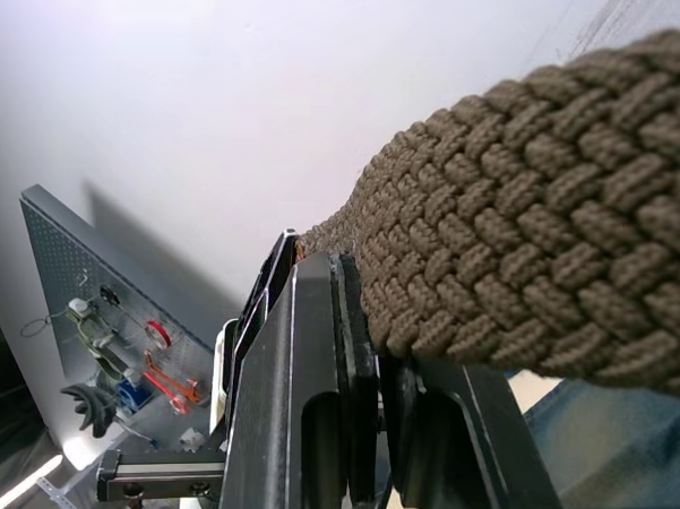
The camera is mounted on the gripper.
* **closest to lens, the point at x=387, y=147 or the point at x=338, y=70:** The point at x=387, y=147.
